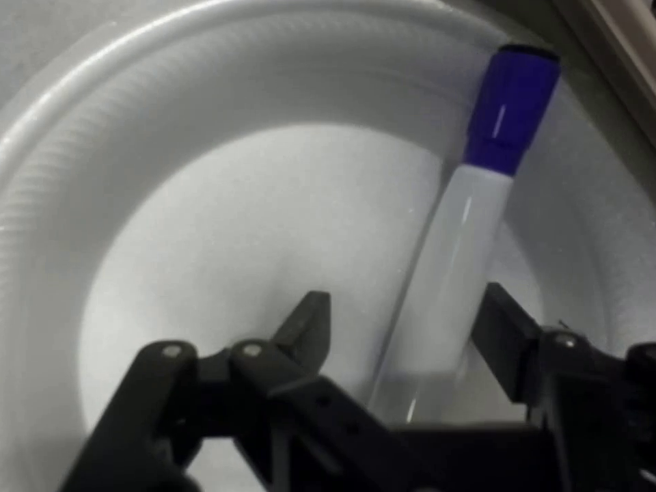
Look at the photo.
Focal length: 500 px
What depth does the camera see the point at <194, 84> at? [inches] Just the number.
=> 5.6
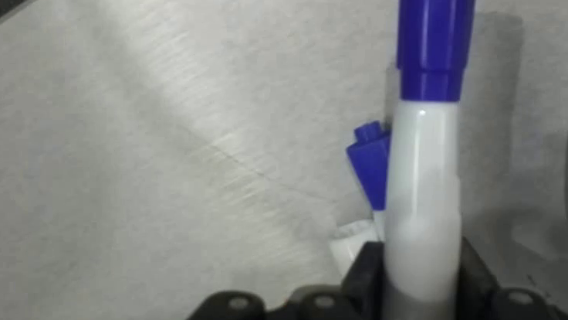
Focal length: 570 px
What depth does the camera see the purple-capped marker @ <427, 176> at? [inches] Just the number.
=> 5.8
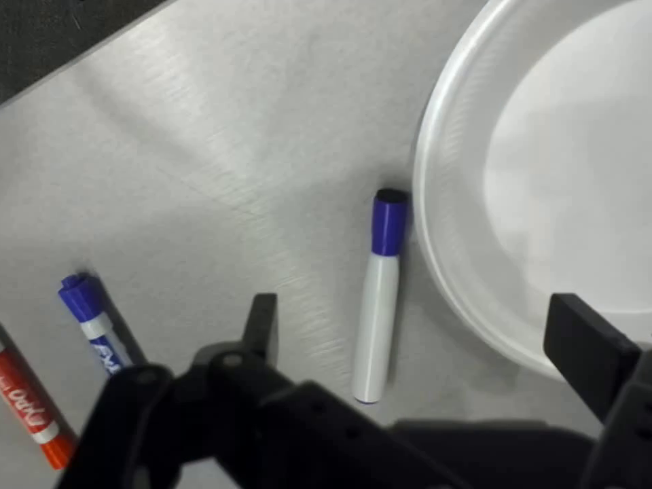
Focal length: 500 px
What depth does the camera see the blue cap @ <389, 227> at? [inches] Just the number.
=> 10.0
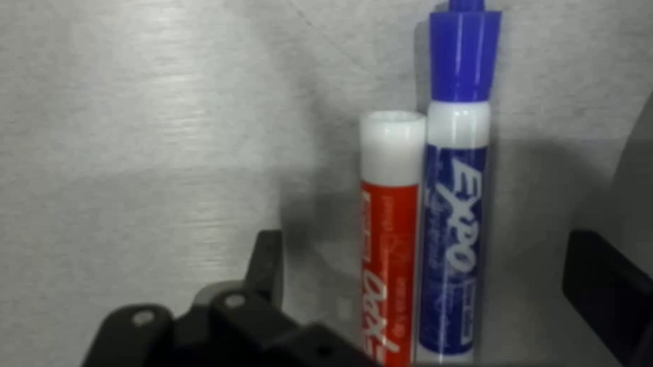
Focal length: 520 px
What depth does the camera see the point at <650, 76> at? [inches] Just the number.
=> 5.7
